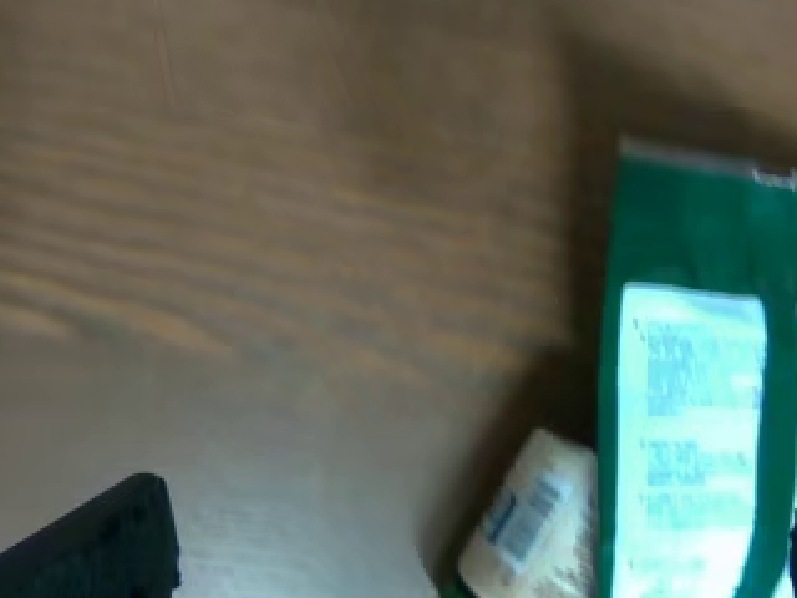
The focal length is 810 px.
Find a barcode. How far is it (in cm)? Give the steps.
Location: (519, 531)
Opposite edges: (504, 556), (559, 482)
Size in pixels = √((559 − 504)² + (556 − 482)²) = 92 px
True size ≈ 3.0 cm
Depth = focal length × true size ÷ size in pixels = 810 × 3.0 ÷ 92 = 26.4 cm
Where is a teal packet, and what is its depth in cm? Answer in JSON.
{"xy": [758, 260], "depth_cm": 26.6}
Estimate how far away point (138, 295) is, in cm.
30.6
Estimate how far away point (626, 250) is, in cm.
24.6
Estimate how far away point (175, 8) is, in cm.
32.0
